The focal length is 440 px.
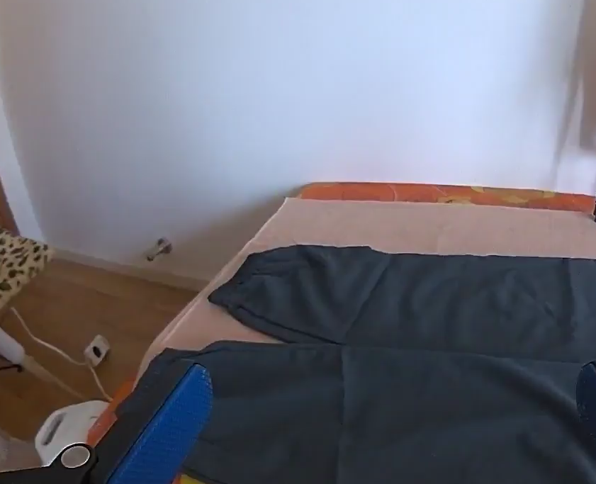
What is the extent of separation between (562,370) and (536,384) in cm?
3.3

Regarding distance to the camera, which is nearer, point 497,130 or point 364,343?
point 364,343

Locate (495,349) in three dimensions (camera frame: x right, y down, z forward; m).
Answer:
(0.181, 0.102, 0.370)

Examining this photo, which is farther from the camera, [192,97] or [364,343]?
[192,97]

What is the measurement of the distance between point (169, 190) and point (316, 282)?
2.006 feet

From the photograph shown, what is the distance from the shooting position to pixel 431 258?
20.34 inches

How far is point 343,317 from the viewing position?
0.456 m

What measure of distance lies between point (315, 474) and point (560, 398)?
0.667 feet

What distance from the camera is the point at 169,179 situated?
38.79 inches

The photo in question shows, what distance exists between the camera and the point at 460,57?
587 millimetres

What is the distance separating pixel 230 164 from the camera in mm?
884

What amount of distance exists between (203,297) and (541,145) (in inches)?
21.62

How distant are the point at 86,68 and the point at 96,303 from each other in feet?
2.075

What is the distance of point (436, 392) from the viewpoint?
335mm

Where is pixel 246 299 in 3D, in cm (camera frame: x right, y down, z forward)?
(-6.2, 6.7, 51.2)

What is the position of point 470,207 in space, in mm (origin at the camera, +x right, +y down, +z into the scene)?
(260, -52, 627)

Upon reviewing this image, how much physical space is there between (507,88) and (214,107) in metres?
0.544

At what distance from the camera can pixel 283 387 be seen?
1.240 feet

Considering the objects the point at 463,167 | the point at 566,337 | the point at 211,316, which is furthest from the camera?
the point at 463,167

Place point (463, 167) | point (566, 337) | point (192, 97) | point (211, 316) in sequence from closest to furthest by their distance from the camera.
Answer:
point (566, 337) < point (211, 316) < point (463, 167) < point (192, 97)

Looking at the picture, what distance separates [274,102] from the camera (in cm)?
76.6

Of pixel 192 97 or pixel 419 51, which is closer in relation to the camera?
pixel 419 51

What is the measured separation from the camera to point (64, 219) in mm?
1300
